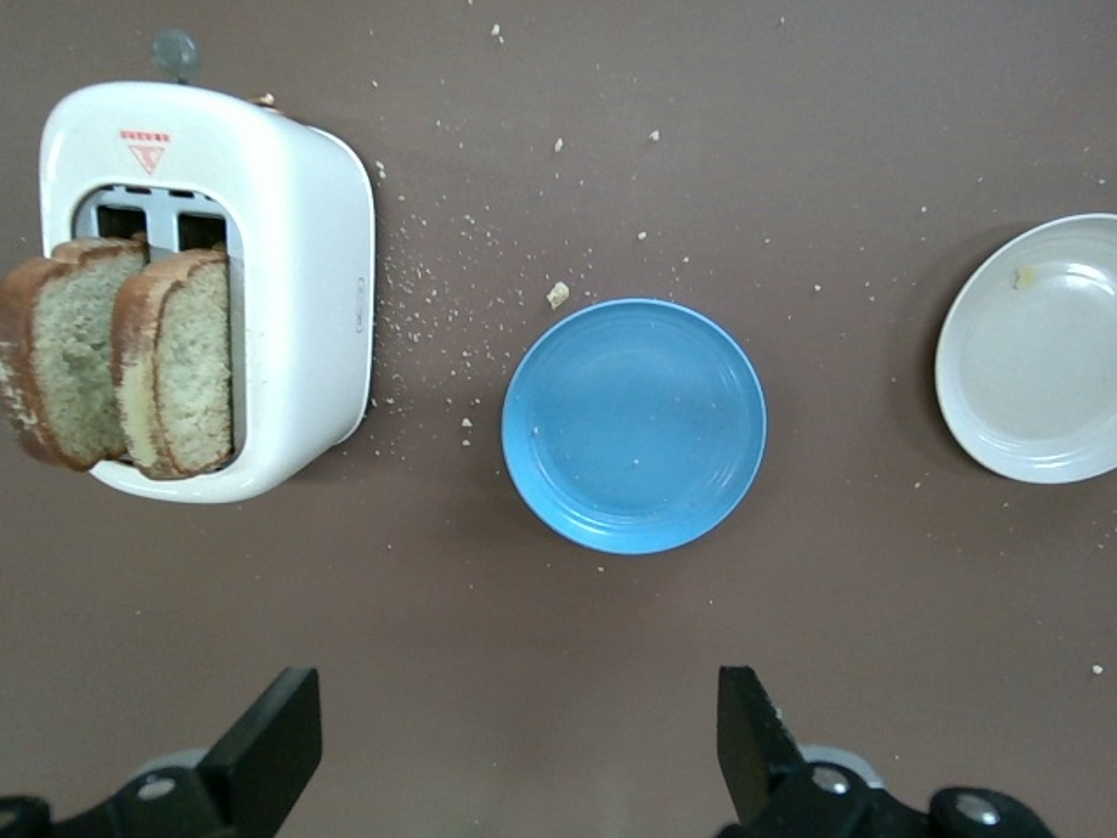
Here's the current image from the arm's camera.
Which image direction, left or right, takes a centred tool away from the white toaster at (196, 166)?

right

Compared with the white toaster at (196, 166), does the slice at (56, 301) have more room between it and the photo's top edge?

yes

